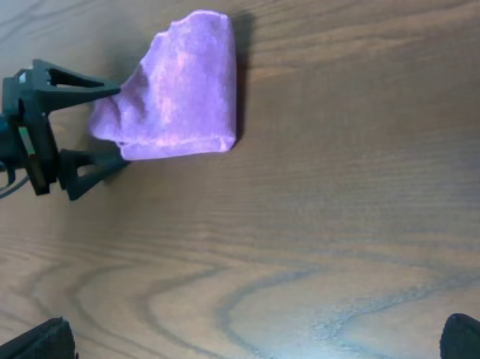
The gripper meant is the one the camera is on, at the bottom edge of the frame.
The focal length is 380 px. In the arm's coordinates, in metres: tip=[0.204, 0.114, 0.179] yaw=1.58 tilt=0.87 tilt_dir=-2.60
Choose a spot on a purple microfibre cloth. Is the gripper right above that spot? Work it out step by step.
Purple microfibre cloth: pixel (166, 118)
Spot straight below the gripper: (397, 332)
Gap right in the picture ≈ -0.186 m
Gap up in the picture ≈ 0.194 m
Picture right, in the arm's axes = (cos(yaw), sin(yaw)) = (cos(1.58), sin(1.58)) = (-0.009, 1.000)
Picture up, in the arm's axes = (-sin(yaw), cos(yaw)) = (-1.000, -0.009)
Move = gap right * picture right + gap up * picture up = -0.186 * (-0.009, 1.000) + 0.194 * (-1.000, -0.009) = (-0.192, -0.188) m
Goal = tip + move = (0.204, 0.114) + (-0.192, -0.188) = (0.012, -0.074) m
Distance to move = sqrt((-0.192)^2 + (-0.188)^2) = 0.269 m
Lined up (within 0.02 m)? 0.269 >= 0.02, so no
